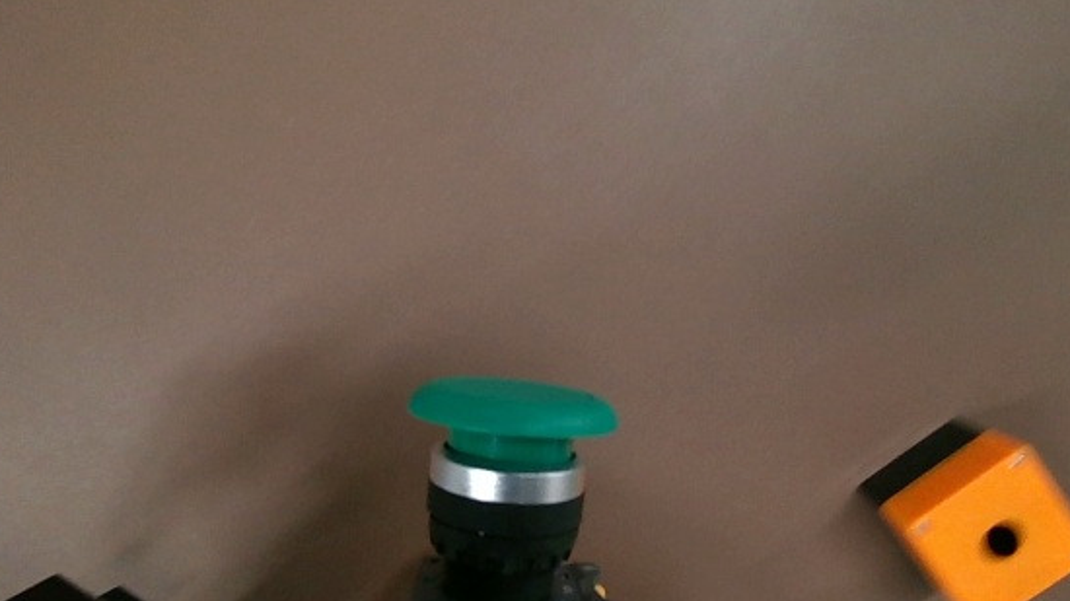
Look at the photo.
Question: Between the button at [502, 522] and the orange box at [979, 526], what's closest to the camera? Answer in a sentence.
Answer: That's the button.

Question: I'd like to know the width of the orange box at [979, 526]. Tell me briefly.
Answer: Approximately 81 mm.

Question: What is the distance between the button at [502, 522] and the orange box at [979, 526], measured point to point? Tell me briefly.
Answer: Best guess: 360 mm.

